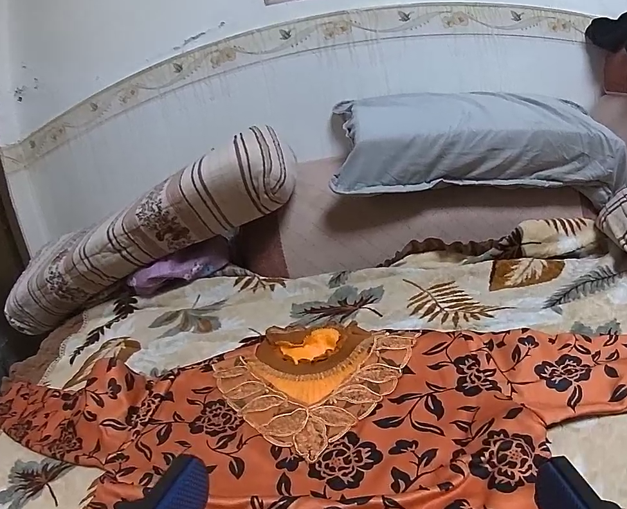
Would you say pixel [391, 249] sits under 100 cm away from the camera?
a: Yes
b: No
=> a
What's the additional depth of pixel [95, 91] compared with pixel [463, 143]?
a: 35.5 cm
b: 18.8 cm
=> a
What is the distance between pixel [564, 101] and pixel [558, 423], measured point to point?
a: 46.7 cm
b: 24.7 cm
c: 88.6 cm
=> c
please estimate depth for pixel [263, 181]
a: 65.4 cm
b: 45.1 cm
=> a
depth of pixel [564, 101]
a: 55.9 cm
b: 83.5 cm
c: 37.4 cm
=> b
